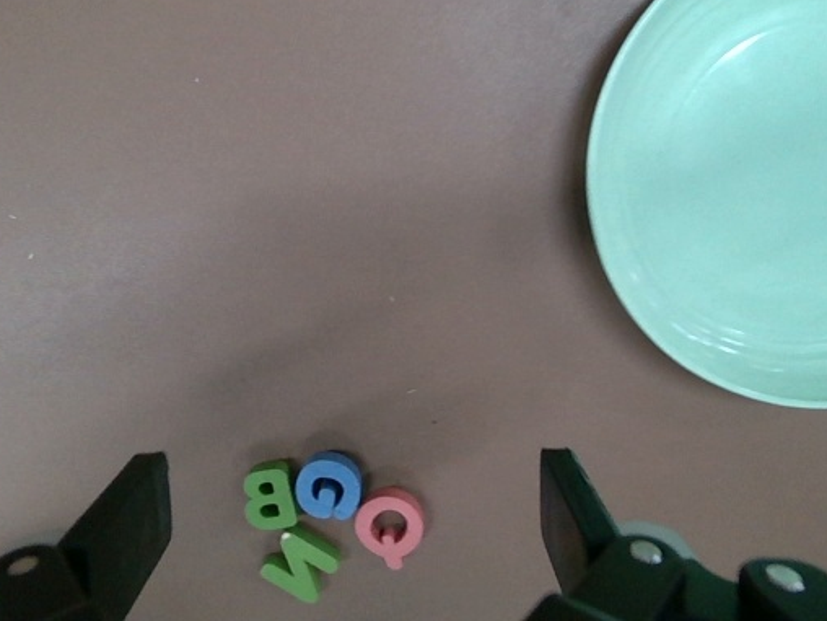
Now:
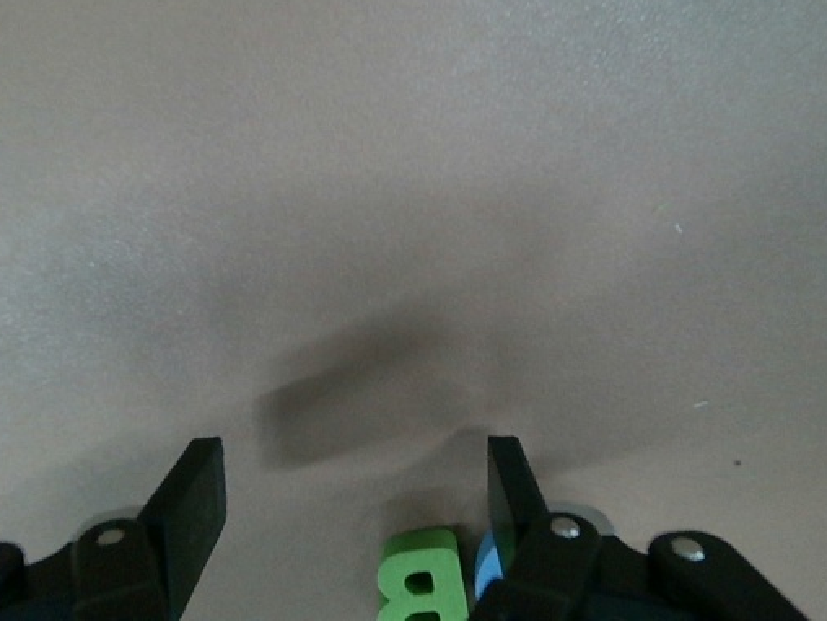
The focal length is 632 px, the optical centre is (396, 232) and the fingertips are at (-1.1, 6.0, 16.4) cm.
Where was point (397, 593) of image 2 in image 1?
[255, 494]
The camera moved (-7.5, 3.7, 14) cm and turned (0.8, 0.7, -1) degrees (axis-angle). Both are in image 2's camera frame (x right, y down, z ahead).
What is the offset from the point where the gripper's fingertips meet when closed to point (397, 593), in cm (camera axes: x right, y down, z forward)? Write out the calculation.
Match in image 1: (255, 494)
Lens distortion: small
Without the rotation = (255, 494) rotated by (-0.8, -0.7, 1) degrees = (241, 503)
Parallax in x = 241 − 397 = -156 px
Pixels from centre = 241 − 396 = -155 px
Depth = (focal length × move right − pixels from centre × move ahead) ÷ parallax = (632 × (-7.5) − (-155) × 14) ÷ (-156) = (-4740 − (-2170)) ÷ (-156) = -2570 ÷ (-156) = 16.5 cm
Right of the camera = (x − centre x) × depth ÷ focal length = (397 − 396) × 16.5 ÷ 632 = 0.0 cm
Down from the camera = (y − centre y) × depth ÷ focal length = (593 − 232) × 16.5 ÷ 632 = 9.4 cm
From the fingertips = (right, down, depth) − fingertips = (0.0, 9.4, 16.5) − (-1.1, 6.0, 16.4) = (1.1, 3.4, 0.1) cm
Between the fingers? no
